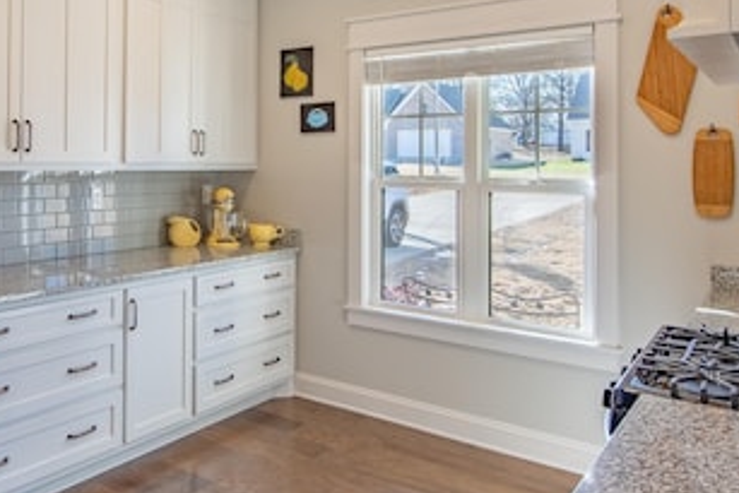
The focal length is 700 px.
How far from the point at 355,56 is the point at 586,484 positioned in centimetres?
301

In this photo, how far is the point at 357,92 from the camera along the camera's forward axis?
3.84m

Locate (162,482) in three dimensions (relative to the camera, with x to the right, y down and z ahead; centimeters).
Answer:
(-91, 100, 307)

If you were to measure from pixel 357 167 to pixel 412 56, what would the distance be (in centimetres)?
67

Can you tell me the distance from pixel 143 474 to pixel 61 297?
0.92 m

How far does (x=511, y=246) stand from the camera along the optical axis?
365 centimetres

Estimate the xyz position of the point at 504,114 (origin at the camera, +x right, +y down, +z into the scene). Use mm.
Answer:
(638, -667, 3573)

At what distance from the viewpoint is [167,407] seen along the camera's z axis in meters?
3.32

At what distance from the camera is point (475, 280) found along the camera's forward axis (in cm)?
372

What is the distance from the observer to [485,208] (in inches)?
144

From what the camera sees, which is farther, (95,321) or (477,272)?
(477,272)

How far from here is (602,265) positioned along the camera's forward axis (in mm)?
3385

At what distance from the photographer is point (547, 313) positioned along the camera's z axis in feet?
11.8

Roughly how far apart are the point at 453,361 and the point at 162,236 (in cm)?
172

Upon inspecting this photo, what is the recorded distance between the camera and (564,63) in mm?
3335

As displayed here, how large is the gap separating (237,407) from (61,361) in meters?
1.30

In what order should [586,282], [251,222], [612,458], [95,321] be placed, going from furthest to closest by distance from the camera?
[251,222]
[586,282]
[95,321]
[612,458]

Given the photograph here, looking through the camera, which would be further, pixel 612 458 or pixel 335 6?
pixel 335 6

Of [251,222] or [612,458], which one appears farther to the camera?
[251,222]

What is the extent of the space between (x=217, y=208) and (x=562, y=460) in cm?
215

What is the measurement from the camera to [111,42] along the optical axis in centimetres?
313

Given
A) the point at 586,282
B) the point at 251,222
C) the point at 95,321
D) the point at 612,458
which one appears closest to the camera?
the point at 612,458

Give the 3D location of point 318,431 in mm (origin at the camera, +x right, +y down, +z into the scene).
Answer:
(-287, 918, 3731)
